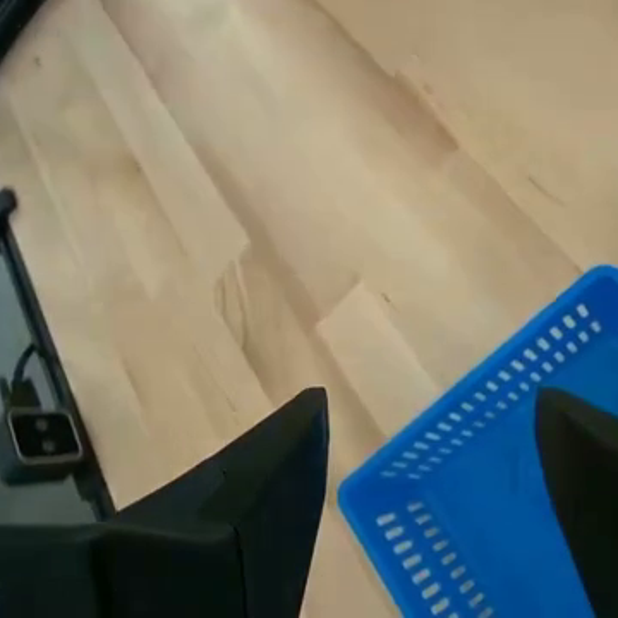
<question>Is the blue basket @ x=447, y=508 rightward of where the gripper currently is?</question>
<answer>yes</answer>
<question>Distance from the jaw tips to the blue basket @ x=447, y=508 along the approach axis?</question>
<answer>about 0.132 m</answer>
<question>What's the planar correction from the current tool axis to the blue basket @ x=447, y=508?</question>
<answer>right: 0.020 m, then down: 0.135 m</answer>
